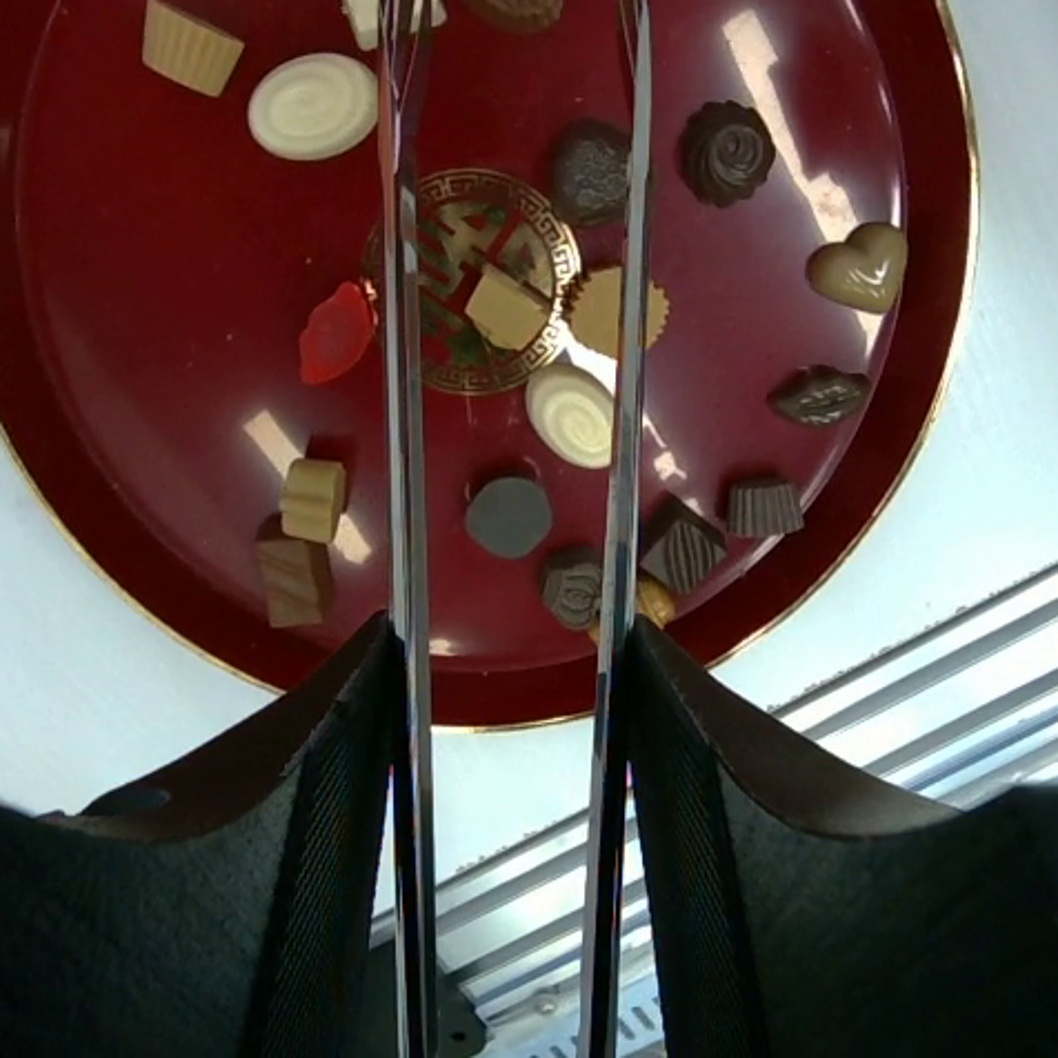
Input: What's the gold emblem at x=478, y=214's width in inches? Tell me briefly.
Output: The gold emblem at x=478, y=214: about 2 inches.
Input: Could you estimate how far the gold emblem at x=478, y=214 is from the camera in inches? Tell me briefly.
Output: The depth is 11 inches.
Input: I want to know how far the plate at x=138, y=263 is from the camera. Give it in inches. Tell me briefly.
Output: The depth is 11 inches.
